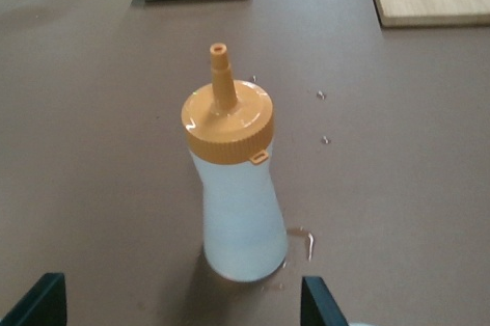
How far off are the gripper fingertips from the orange cap? Roughly is fine. Tell me briefly.
10 cm, roughly.
